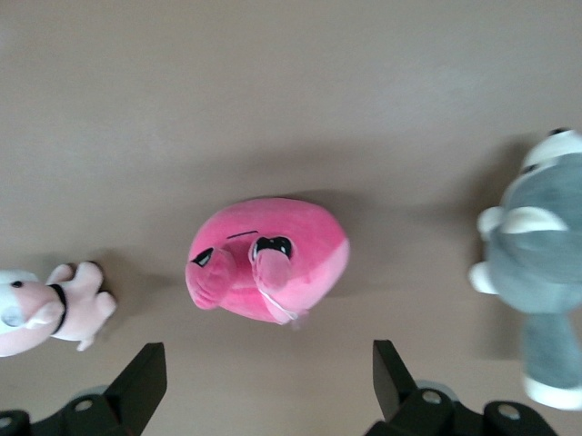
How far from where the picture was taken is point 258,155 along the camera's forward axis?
46.6 cm

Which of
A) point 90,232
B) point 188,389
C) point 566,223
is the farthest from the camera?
point 188,389

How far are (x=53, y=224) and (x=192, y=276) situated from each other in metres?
0.396

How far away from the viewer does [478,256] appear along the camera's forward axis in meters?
0.440

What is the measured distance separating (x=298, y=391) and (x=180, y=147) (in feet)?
1.342

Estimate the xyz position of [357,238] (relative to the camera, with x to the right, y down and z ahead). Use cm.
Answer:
(8.5, 2.5, 46.7)

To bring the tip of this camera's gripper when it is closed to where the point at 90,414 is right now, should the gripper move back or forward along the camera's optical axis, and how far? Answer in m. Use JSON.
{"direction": "back", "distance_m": 0.065}

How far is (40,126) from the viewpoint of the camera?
1.722 feet

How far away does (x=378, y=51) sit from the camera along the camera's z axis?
40.4cm

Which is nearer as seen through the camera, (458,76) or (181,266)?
(458,76)

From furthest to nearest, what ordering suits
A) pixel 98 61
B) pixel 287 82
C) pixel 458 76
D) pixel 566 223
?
1. pixel 98 61
2. pixel 287 82
3. pixel 458 76
4. pixel 566 223

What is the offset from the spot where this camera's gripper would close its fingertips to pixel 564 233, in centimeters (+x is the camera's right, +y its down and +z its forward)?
(22.6, -4.8, 11.3)

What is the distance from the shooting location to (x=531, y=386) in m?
0.362

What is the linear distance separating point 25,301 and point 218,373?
295 millimetres

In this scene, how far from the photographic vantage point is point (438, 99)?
404mm

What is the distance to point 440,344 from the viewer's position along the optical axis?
1.577ft

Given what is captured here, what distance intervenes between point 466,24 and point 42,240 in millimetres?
684

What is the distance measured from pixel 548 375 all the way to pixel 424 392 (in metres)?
0.338

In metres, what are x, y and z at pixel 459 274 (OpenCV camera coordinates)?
(0.214, 0.071, 0.451)

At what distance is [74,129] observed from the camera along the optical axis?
1.686ft

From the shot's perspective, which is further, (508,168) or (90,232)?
(90,232)

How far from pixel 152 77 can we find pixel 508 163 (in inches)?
18.16

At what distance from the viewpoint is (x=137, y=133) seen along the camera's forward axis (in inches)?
19.45

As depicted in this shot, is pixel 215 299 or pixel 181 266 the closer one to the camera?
pixel 215 299

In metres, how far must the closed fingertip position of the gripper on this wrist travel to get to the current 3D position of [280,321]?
0.217

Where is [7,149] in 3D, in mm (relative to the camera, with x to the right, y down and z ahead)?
(-449, -110, 548)

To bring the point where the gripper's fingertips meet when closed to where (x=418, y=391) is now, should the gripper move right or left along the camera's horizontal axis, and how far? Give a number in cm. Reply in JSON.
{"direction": "right", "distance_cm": 5.1}
